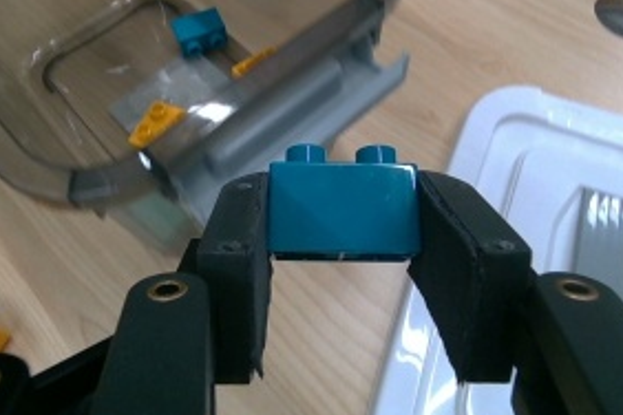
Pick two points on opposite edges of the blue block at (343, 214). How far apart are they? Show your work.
True size ≈ 1.9 cm
Edges: (343, 164), (343, 259)
Size in pixels = 259 - 164 = 95 px
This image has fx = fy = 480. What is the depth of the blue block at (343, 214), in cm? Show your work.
Depth = focal length * true size / size in pixels = 480 * 1.9 / 95 = 9.6 cm
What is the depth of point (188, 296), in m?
0.068
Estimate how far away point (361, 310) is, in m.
0.244
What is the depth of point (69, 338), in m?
0.242
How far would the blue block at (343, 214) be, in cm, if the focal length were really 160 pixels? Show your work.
Depth = focal length * true size / size in pixels = 160 * 1.9 / 95 = 3.2 cm
